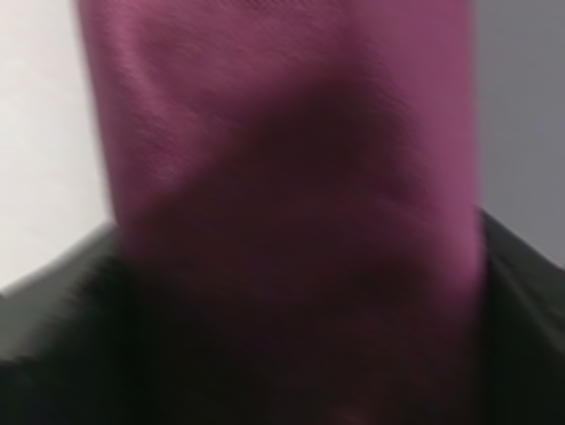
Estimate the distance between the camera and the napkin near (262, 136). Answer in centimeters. Approximately 10.0cm.
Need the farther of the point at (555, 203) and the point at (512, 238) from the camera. The point at (555, 203).
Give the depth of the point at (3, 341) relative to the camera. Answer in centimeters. Depth: 8.7cm.
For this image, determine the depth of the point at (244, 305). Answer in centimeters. It's about 10.7cm away.
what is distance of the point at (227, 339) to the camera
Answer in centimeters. About 10.9cm from the camera.
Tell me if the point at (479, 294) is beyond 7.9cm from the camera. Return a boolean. true
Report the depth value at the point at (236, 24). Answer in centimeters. Looks like 9.6cm.
